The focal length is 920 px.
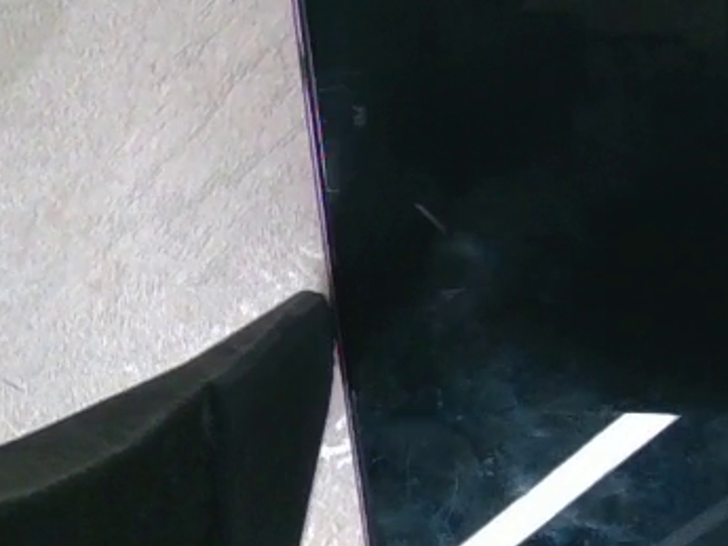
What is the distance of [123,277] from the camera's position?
0.539ft

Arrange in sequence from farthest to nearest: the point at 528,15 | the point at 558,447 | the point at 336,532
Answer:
the point at 336,532 > the point at 558,447 > the point at 528,15

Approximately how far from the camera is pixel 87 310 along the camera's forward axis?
0.168 m

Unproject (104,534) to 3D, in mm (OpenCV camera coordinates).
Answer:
(-21, 21, 83)

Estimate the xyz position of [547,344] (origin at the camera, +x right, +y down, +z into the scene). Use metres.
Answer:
(0.029, 0.012, 0.146)

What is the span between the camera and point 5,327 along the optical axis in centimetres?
17.2

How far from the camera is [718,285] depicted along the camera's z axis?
13.6cm

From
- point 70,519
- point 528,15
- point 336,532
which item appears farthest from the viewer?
point 336,532

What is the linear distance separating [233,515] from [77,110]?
0.248 ft

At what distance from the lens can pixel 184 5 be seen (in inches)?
5.74

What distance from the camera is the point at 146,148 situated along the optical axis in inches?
6.11

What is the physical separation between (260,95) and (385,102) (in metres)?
0.022

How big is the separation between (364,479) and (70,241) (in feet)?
0.205

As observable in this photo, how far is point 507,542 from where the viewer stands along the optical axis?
16.1cm

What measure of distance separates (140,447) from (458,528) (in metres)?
0.085

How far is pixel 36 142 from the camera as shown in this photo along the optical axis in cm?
15.9

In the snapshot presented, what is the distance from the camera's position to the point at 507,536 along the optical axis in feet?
0.528

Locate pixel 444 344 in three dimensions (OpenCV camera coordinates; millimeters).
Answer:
(13, 12, 150)

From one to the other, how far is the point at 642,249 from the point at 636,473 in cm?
4.0

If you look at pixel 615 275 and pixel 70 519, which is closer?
pixel 70 519

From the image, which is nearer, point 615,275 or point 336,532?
point 615,275
